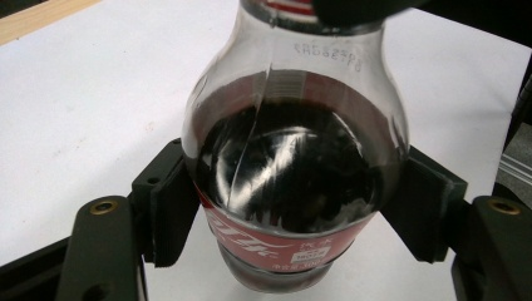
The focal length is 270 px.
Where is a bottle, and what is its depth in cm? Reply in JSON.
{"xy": [296, 134], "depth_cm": 6.6}
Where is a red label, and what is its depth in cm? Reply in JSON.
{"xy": [280, 253], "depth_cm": 7.9}
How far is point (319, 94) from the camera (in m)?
0.06
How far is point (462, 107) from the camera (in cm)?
28.6
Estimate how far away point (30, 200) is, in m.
0.21
